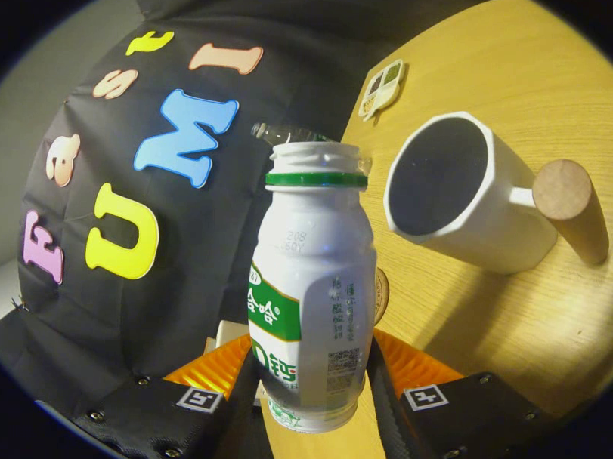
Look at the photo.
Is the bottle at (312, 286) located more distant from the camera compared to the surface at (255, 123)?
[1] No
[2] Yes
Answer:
[1]
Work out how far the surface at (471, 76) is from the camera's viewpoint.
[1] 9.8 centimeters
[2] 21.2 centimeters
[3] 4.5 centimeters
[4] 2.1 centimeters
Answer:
[2]
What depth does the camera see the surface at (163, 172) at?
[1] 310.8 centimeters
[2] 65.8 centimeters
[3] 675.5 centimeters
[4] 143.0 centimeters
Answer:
[2]
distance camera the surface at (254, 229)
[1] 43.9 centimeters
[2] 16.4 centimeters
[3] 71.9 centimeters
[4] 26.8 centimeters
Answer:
[3]
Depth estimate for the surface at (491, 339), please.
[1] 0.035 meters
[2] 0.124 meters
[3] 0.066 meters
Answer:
[2]
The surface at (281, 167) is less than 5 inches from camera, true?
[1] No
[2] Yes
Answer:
[2]
